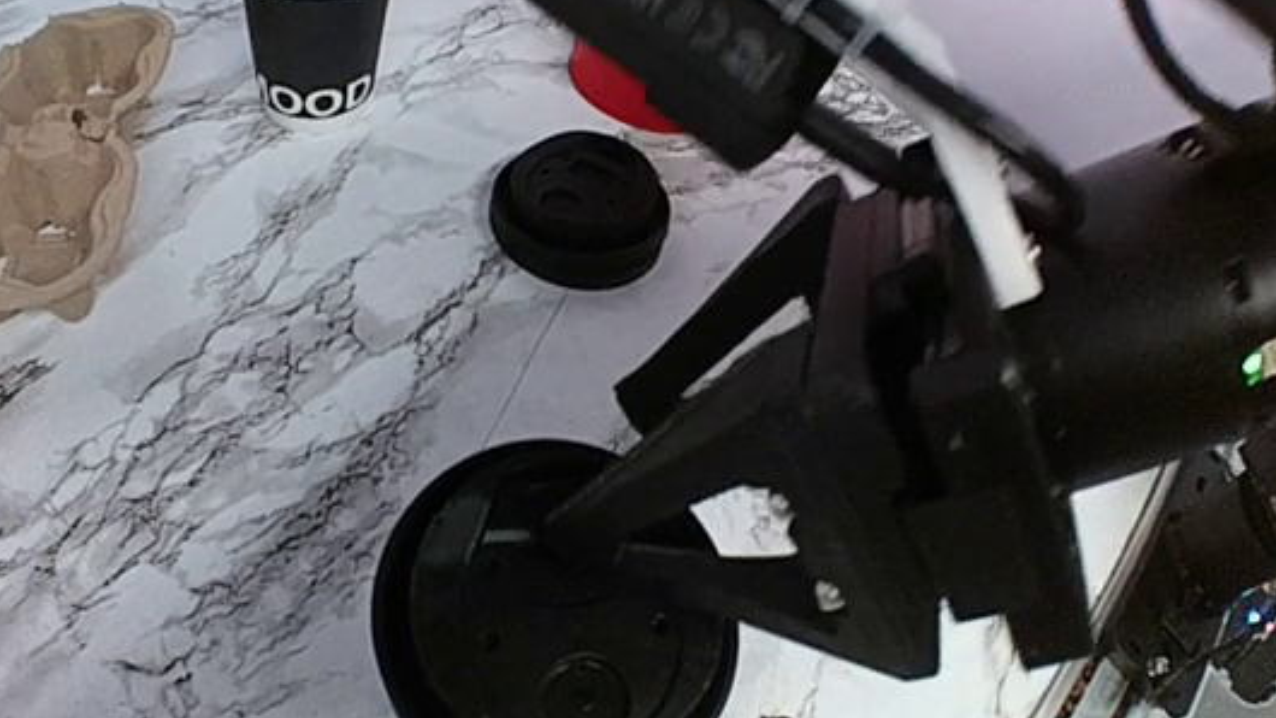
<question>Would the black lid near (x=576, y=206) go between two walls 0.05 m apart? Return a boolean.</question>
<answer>False</answer>
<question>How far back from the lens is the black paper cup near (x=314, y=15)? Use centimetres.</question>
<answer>That's 34.1 cm.</answer>
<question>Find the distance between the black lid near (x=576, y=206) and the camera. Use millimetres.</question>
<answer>Somewhere near 382 mm.</answer>
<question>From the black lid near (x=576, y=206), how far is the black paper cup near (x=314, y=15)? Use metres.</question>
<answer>Straight line: 0.155 m.</answer>
